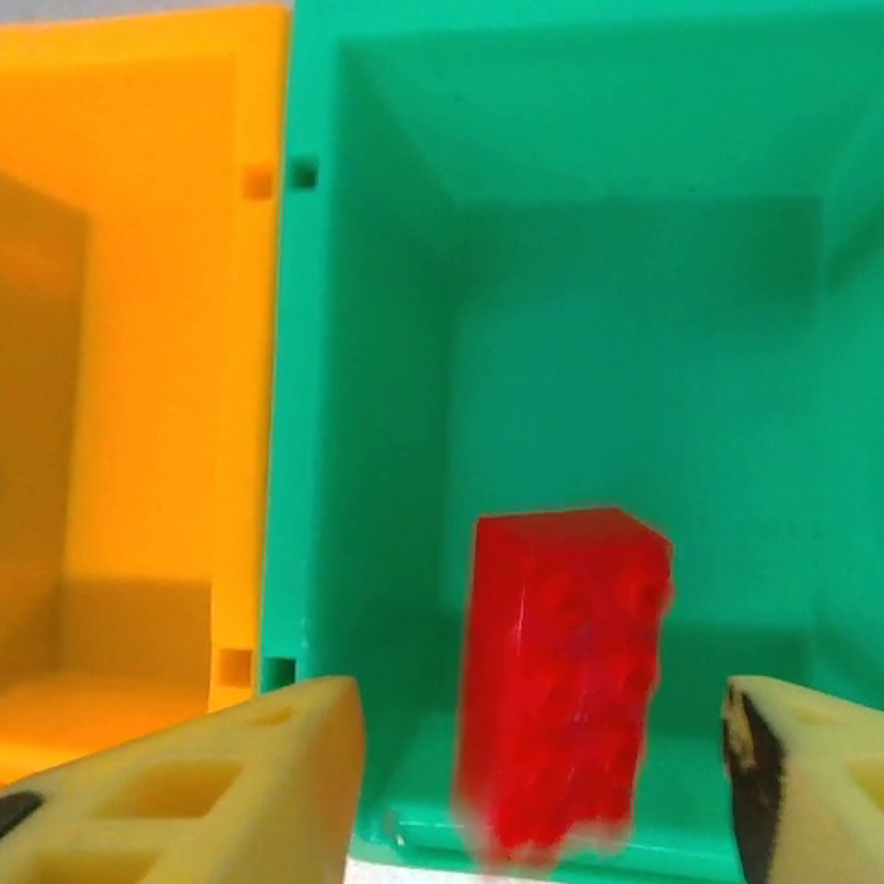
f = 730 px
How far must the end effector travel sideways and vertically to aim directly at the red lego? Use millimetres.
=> right 8 mm, then up 4 mm
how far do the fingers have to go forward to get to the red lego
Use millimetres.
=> 5 mm
